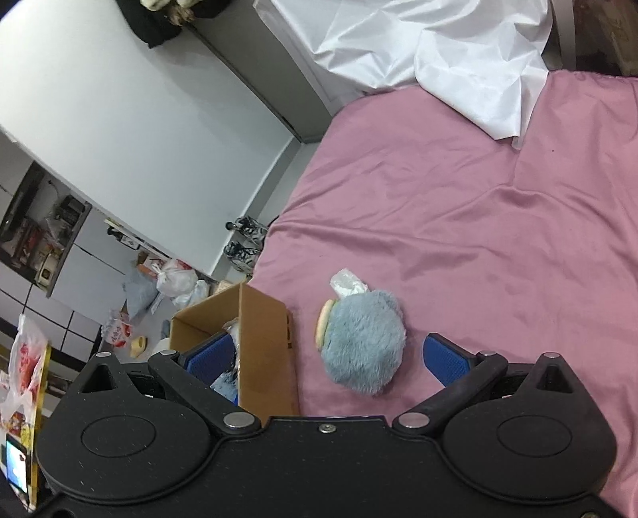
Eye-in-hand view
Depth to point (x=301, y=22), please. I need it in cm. 45.7
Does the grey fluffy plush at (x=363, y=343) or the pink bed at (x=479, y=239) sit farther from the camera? pink bed
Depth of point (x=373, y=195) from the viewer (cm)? 37.7
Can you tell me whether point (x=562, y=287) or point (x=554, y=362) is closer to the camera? point (x=554, y=362)
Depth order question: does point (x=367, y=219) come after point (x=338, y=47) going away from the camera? no
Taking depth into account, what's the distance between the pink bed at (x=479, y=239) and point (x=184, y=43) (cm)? 142.4
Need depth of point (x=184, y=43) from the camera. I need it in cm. 95.0
